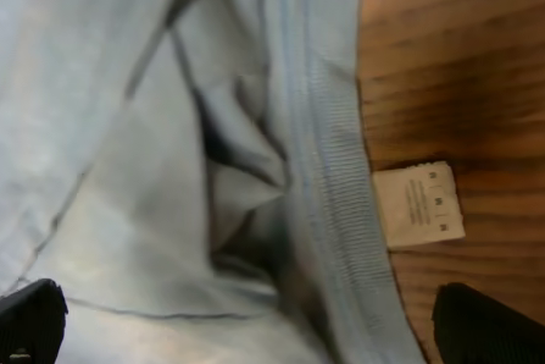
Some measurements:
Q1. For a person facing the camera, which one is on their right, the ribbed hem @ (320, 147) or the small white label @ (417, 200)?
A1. the ribbed hem

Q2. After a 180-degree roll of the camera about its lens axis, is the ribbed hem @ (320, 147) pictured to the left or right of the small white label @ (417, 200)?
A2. right

